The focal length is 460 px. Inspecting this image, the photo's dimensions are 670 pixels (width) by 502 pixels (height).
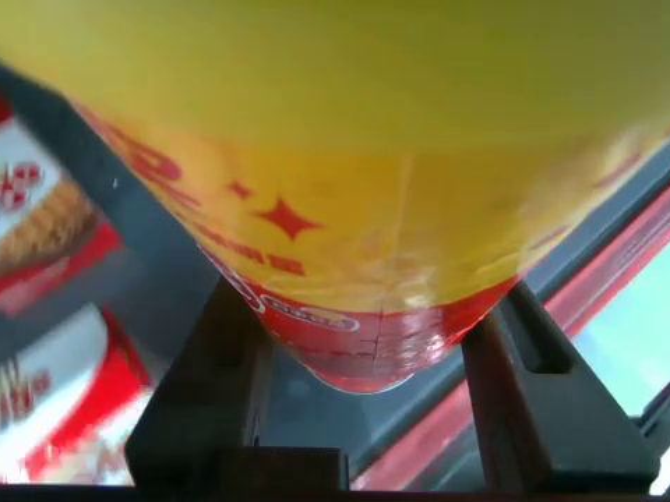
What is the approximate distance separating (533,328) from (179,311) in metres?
0.274

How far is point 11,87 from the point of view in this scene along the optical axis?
0.825 ft

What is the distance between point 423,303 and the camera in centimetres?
6.1

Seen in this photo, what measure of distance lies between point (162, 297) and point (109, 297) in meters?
0.039

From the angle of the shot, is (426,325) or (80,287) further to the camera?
(80,287)

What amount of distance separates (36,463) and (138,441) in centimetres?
11.1

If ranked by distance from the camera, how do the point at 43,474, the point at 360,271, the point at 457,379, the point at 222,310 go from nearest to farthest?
the point at 360,271 → the point at 222,310 → the point at 43,474 → the point at 457,379

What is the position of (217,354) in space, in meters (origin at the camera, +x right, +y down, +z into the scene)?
(-0.021, 0.019, 0.082)

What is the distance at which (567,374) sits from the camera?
0.253ft

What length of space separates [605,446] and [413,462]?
0.719ft

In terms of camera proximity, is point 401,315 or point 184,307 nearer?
point 401,315

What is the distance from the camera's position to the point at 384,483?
26.0 centimetres

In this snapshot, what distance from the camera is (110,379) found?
15.6 cm

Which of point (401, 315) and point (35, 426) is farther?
point (35, 426)

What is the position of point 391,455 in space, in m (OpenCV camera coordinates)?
(0.033, 0.118, 0.265)

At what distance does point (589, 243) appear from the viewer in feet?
1.123

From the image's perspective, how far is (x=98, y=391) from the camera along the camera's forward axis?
0.508ft

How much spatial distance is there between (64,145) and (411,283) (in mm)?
309

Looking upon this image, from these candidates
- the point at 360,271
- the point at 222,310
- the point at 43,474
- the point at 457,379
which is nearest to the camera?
the point at 360,271

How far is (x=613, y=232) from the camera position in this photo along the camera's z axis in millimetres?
348

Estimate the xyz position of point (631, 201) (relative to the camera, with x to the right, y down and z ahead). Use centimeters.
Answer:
(22.9, -3.8, 35.9)

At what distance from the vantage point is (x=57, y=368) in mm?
162

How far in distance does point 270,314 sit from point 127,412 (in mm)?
109
